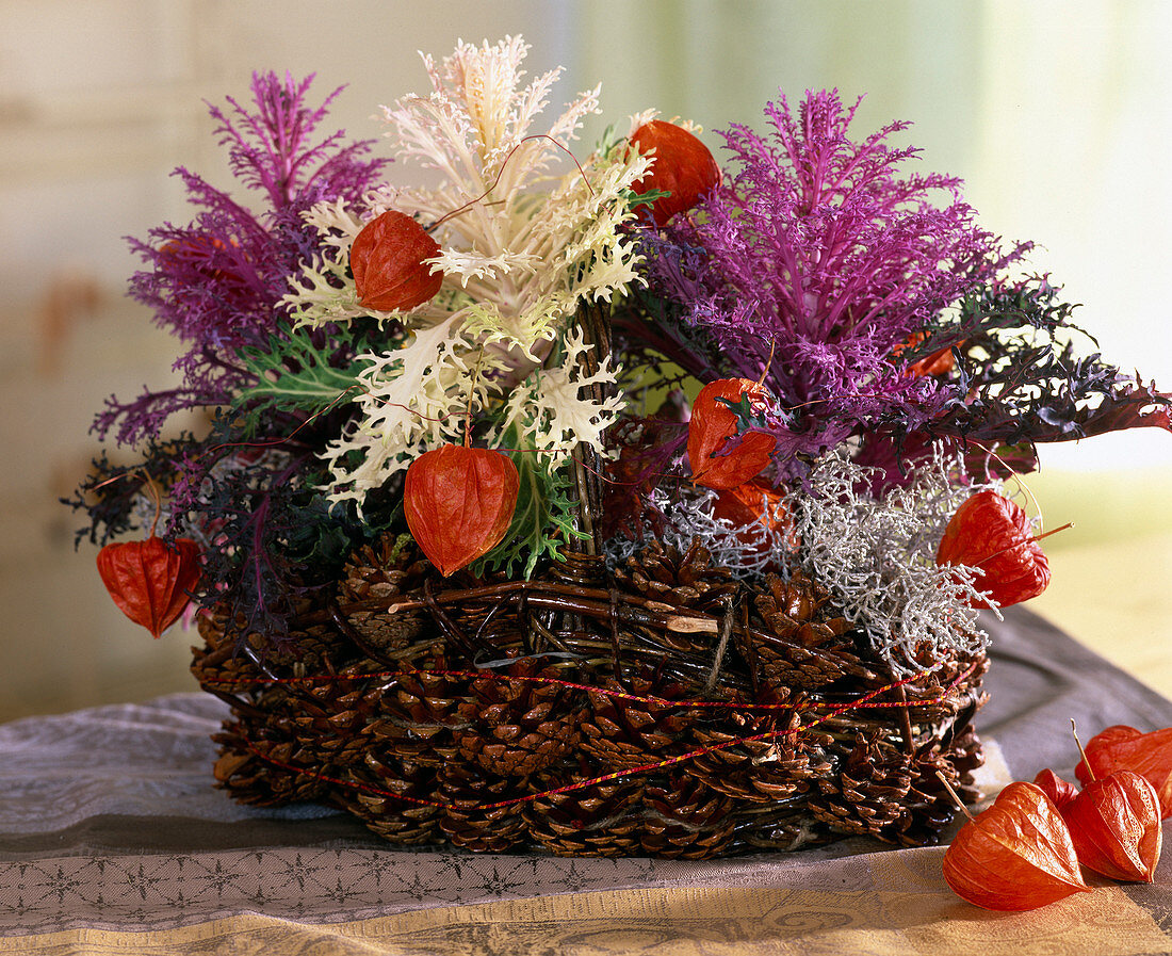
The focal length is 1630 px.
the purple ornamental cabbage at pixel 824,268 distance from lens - 69 centimeters
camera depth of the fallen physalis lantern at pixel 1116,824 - 66 centimeters
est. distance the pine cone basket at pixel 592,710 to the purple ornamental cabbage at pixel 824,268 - 21 centimeters
